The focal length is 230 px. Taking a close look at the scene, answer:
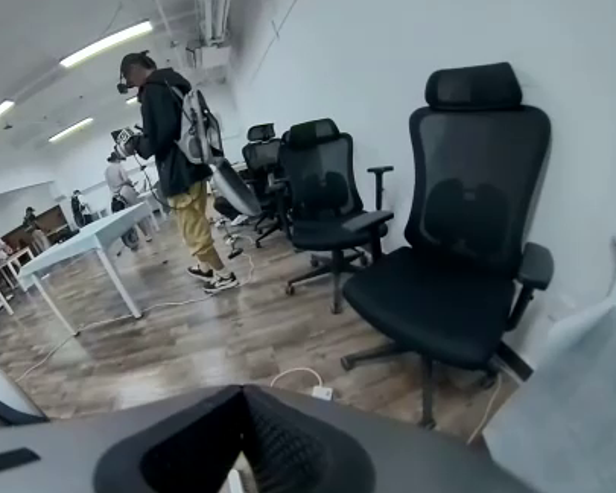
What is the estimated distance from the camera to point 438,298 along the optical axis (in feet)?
2.359

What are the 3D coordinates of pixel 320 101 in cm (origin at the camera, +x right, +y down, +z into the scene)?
(15.9, -128.7, 193.6)

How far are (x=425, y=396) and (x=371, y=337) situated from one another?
44.3cm

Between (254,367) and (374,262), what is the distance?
0.750 m

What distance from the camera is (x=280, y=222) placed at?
248.0cm

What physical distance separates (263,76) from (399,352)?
11.852 ft

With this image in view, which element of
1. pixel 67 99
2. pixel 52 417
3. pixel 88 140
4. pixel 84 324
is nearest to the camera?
pixel 52 417

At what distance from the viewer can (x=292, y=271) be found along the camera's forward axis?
184.1 centimetres

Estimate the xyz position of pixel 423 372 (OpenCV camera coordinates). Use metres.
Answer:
(0.472, 0.465, 0.812)

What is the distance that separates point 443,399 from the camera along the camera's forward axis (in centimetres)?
79.7

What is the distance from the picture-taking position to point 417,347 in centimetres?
61.0

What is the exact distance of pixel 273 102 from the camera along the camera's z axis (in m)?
2.968

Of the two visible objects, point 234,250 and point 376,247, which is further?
point 234,250

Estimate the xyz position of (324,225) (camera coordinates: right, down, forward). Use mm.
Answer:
(103, -124, 1418)

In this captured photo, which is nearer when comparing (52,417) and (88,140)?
(52,417)

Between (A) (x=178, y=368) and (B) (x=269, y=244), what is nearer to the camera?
(A) (x=178, y=368)

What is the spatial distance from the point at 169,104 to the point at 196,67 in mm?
4032

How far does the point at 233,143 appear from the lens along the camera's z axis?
223.03 inches

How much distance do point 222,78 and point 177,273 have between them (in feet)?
17.726

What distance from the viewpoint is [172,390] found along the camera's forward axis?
2.866 feet

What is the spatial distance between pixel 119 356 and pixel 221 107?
5989 millimetres

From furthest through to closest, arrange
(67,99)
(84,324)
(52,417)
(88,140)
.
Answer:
(88,140), (67,99), (84,324), (52,417)

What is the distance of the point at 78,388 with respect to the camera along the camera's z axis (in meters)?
0.780
